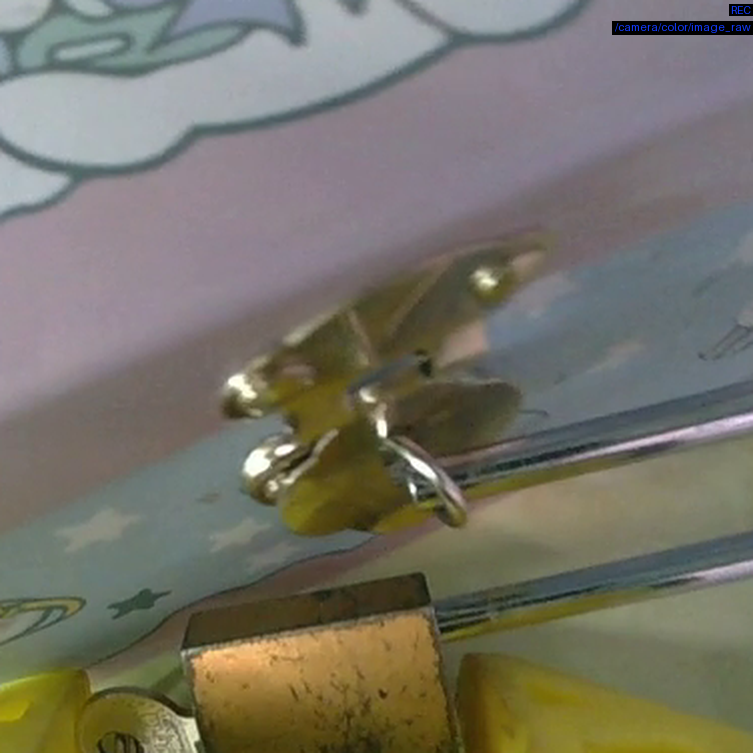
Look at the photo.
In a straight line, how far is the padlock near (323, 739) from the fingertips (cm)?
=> 1.5 cm
